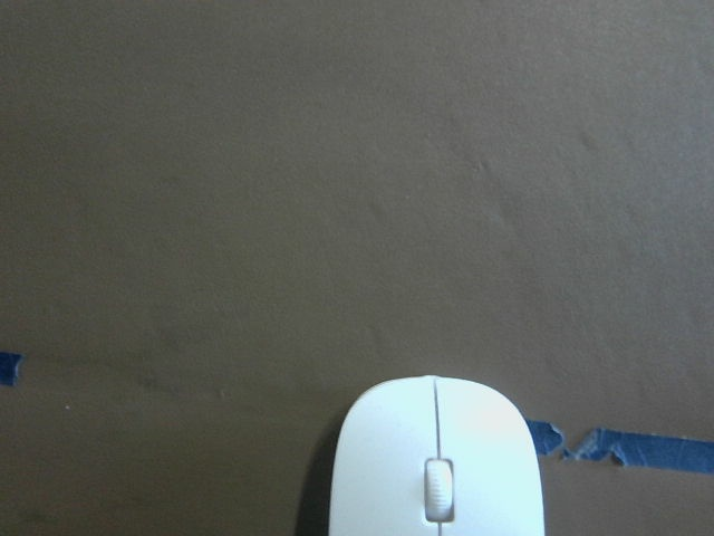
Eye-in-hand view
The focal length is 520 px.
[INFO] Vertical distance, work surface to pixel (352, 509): 2.1 centimetres.
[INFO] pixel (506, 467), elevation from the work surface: 1.9 centimetres.
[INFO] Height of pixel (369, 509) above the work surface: 2.1 centimetres.
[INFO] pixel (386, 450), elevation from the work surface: 1.8 centimetres.
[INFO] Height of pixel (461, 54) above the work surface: 0.0 centimetres.
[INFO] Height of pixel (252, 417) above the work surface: 0.0 centimetres.
